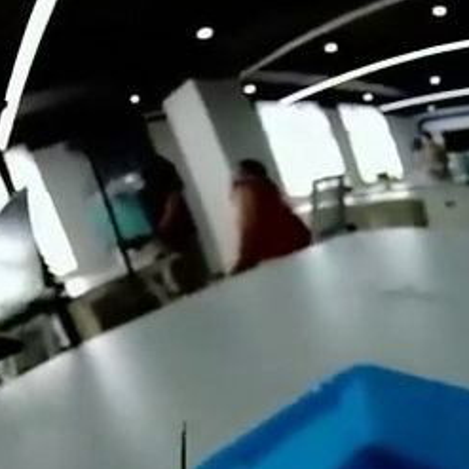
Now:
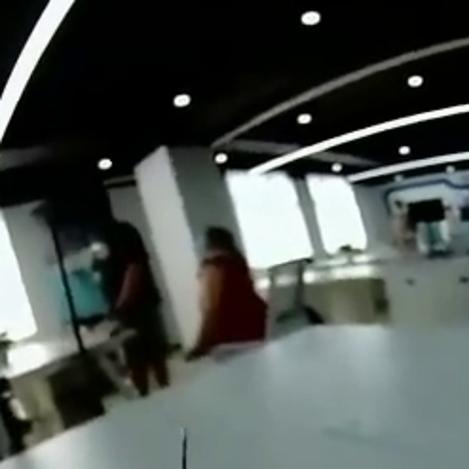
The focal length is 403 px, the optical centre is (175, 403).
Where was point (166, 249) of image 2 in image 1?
[201, 180]
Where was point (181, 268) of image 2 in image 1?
[217, 198]
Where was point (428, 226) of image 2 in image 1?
[464, 156]
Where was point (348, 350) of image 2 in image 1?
[386, 249]
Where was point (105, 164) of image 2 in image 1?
[135, 99]
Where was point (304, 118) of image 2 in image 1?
[331, 47]
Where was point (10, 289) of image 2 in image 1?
[50, 227]
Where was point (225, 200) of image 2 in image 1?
[257, 131]
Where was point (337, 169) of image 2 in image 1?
[368, 99]
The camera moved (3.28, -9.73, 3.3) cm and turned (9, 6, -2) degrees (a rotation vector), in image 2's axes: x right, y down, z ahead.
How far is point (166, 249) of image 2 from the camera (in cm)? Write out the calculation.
Match in image 1: (201, 180)
Lens distortion: too large to triangulate
Estimated depth ≈ 402.2 cm
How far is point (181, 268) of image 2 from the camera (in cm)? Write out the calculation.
Match in image 1: (217, 198)
Lens distortion: too large to triangulate
Estimated depth ≈ 395.4 cm
